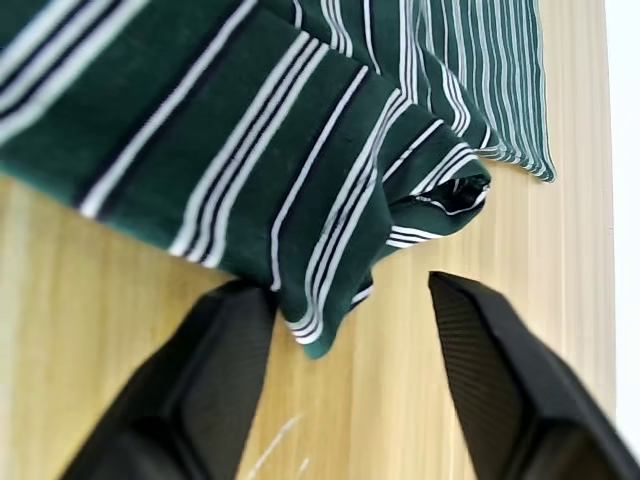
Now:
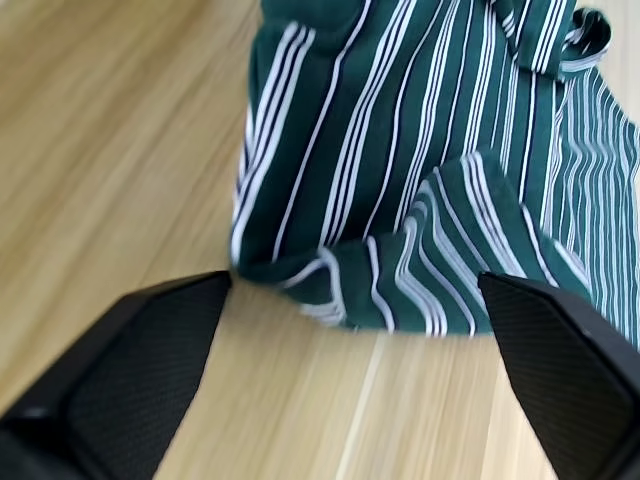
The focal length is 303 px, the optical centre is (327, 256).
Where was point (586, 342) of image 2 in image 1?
on the gripper
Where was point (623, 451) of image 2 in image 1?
on the gripper
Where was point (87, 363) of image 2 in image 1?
on the gripper
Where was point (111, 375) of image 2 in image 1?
on the gripper
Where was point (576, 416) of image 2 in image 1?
on the gripper
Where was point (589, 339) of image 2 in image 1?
on the gripper
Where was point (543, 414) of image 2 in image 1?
on the gripper
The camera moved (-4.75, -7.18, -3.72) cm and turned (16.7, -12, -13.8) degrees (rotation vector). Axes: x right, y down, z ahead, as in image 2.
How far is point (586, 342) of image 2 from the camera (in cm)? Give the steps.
Match in image 1: it moves with the camera, so can't triangulate
Estimated depth ≈ 5.6 cm
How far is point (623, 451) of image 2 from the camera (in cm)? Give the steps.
Match in image 1: it moves with the camera, so can't triangulate
Estimated depth ≈ 4.9 cm
